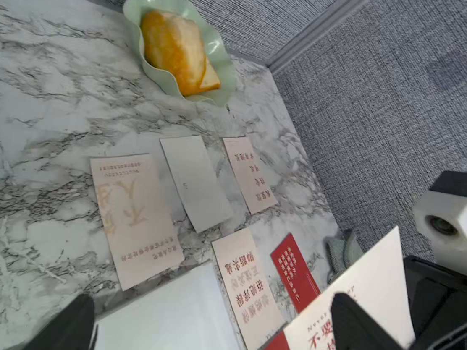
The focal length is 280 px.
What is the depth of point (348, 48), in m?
0.741
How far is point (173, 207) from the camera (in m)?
0.386
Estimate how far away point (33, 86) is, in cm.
32.2
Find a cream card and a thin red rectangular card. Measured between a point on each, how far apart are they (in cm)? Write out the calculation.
Cream card: pixel (136, 216), depth ≈ 34.2 cm
Thin red rectangular card: pixel (292, 269), depth ≈ 50.9 cm
Offset in the image plane ≈ 27.1 cm
Depth offset = 50.9 - 34.2 = 16.7 cm
Distance = √(offset in the image plane² + depth offset²) = √(27.1² + 16.7²) = 31.8 cm
